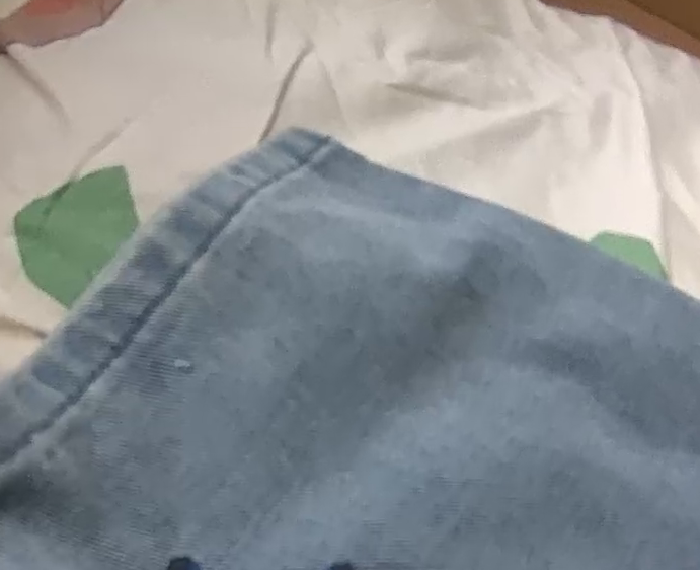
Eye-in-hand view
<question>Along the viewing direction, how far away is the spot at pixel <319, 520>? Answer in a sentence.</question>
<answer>The camera is 17.2 cm from the spot at pixel <319, 520>.</answer>
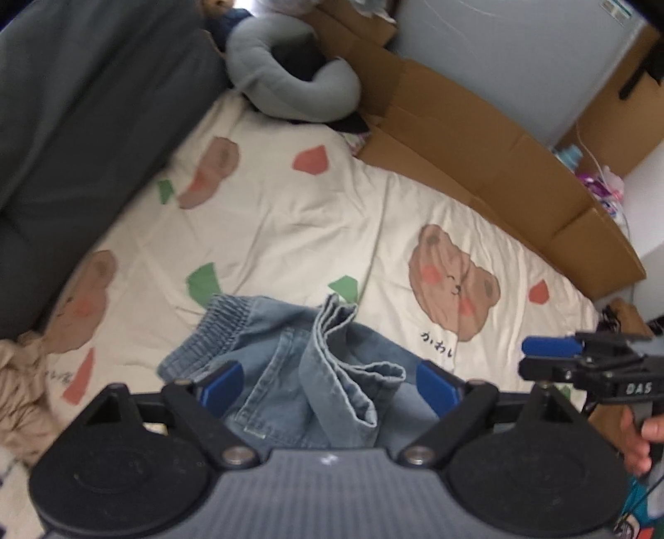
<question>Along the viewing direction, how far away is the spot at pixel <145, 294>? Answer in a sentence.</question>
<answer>The camera is 41.5 cm from the spot at pixel <145, 294>.</answer>
